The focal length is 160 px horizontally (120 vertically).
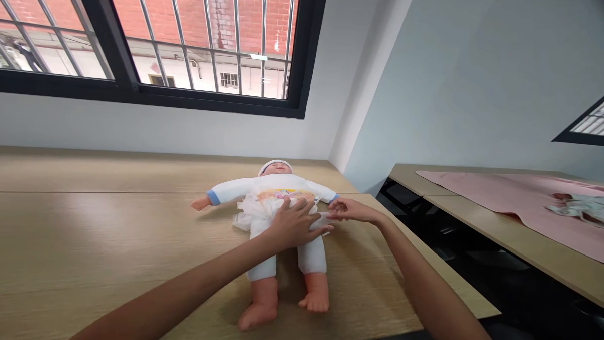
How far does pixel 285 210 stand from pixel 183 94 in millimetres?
877

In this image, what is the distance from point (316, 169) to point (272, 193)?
1.575 feet

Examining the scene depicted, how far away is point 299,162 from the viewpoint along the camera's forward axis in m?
0.90

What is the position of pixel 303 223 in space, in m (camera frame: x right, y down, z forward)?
(0.001, 0.136, 0.315)

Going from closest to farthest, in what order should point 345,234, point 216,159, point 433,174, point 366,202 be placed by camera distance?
point 345,234
point 366,202
point 216,159
point 433,174

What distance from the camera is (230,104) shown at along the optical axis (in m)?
0.80

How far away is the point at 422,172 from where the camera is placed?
986 mm

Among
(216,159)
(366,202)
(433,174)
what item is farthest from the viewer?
(433,174)

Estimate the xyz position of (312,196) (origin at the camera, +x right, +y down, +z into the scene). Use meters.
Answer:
(0.025, 0.091, 0.418)

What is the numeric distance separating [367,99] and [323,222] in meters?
0.60

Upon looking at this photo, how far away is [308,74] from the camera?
65.8cm

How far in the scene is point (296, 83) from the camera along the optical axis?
2.242ft

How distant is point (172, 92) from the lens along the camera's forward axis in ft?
2.31

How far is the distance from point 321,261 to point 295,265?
0.06 meters

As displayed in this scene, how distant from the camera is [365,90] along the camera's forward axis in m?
0.62

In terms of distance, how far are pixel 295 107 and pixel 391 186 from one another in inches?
35.47

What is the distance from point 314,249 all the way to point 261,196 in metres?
0.18

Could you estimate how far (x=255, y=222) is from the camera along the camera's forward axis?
0.33m

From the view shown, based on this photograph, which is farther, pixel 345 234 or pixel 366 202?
pixel 366 202

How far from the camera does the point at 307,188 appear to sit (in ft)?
1.45

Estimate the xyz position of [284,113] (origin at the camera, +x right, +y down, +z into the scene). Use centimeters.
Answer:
(-9.2, -37.8, 80.0)

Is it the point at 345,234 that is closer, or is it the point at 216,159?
the point at 345,234

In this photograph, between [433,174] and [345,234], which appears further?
[433,174]
